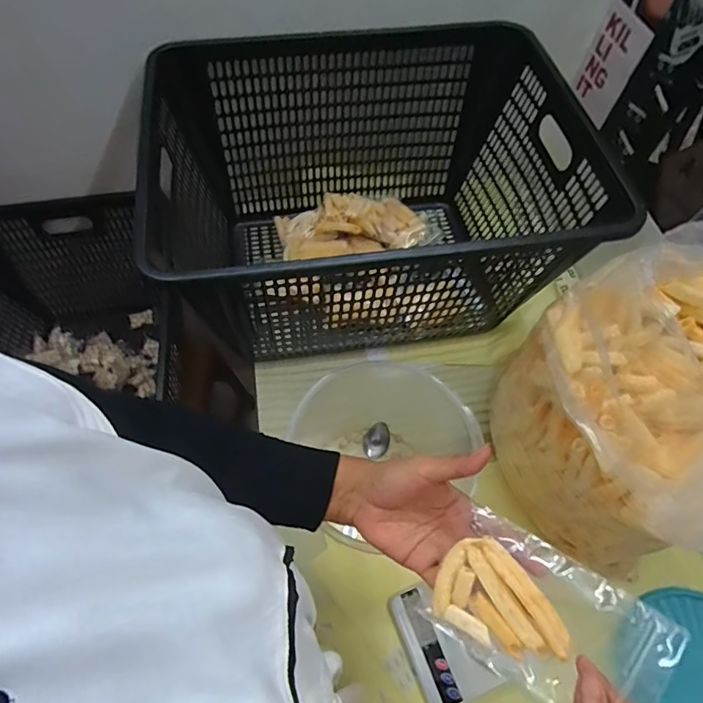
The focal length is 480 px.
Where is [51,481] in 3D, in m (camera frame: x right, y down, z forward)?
(-0.136, 0.058, 0.211)

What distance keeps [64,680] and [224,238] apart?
30.55 inches

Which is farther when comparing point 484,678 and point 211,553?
point 484,678

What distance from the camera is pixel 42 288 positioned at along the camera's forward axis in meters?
1.03

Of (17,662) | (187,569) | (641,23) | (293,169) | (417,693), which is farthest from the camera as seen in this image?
(293,169)

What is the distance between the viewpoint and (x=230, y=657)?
241mm

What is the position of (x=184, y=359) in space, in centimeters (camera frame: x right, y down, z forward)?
(-40.2, 1.9, 112.9)

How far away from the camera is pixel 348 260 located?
49.4 centimetres

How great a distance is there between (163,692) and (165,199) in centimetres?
63.2

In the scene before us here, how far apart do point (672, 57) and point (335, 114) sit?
48.4 centimetres

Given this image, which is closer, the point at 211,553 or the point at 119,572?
the point at 119,572

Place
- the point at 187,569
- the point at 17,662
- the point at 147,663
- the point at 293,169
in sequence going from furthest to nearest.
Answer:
the point at 293,169
the point at 187,569
the point at 147,663
the point at 17,662

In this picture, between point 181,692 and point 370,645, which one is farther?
point 370,645

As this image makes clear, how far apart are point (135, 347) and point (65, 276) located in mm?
211

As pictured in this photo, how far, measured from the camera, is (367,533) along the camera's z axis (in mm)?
418

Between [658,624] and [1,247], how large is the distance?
113.8 centimetres

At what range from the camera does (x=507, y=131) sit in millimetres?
782

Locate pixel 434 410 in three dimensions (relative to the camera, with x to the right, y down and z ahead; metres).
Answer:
(0.124, 0.087, 0.718)

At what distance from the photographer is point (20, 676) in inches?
6.35

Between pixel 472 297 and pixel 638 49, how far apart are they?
1.464ft

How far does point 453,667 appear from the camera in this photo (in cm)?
58.5

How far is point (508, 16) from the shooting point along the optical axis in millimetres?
734

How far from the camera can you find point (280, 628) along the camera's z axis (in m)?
0.28
